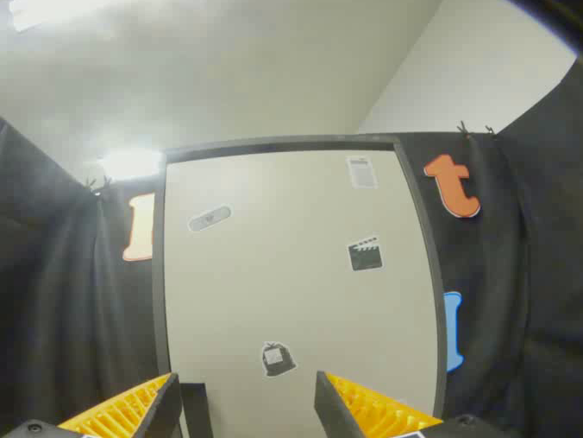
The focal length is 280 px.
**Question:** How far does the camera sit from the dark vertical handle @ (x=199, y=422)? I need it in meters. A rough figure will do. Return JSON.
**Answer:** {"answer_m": 0.21}

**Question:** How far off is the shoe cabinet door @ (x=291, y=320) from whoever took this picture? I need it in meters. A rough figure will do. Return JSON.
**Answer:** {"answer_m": 0.28}

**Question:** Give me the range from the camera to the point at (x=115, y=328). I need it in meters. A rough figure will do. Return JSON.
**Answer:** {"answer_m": 0.71}

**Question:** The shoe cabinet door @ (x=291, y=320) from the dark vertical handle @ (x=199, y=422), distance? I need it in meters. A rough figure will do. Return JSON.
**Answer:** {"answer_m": 0.17}

